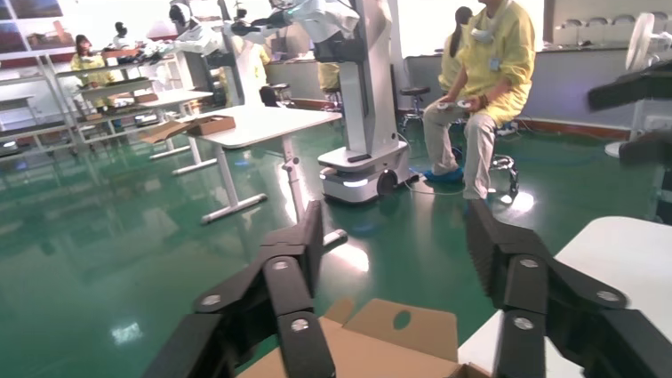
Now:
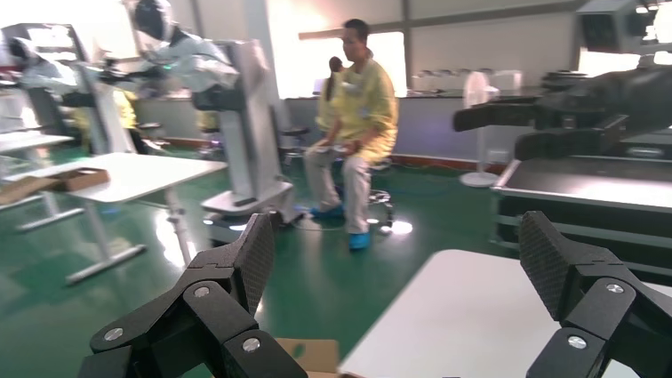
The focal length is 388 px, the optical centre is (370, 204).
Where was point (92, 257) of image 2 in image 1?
[225, 201]
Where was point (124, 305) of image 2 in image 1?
[245, 247]
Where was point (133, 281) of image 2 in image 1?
[255, 226]
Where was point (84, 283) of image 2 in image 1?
[216, 223]
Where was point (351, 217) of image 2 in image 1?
[470, 181]
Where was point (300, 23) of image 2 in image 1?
out of view
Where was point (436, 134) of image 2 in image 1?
[577, 95]
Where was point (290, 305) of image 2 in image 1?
[396, 267]
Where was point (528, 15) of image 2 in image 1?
out of view
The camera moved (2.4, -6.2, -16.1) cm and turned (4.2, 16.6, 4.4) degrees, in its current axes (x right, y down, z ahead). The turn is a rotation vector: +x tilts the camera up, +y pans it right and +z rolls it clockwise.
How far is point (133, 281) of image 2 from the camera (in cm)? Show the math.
In image 1: (255, 226)
Lens distortion: small
Without the rotation = (255, 226) rotated by (-4.2, -16.6, -4.4) degrees = (119, 275)
Disparity in x = 119 - 133 = -14 px
Pixels from centre = 119 - 370 = -251 px
Depth = (focal length · move right - pixels from centre · move ahead) / disparity = (388 · 2.4 - (-251) · (-16.1)) / (-14) = (931.2 - 4041.1) / (-14) = -3109.9 / (-14) = 222.1 cm
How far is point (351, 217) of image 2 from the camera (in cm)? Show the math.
In image 1: (470, 181)
Lens distortion: small
Without the rotation = (470, 181) rotated by (-4.2, -16.6, -4.4) degrees = (355, 207)
Disparity in y = 207 - 217 = -10 px
Pixels from centre = 207 - 204 = 3 px
Depth = (focal length · move down - pixels from centre · move ahead) / disparity = (388 · (-6.2) - 3 · (-16.1)) / (-10) = (-2405.6 - (-48.3)) / (-10) = -2357.3 / (-10) = 235.7 cm
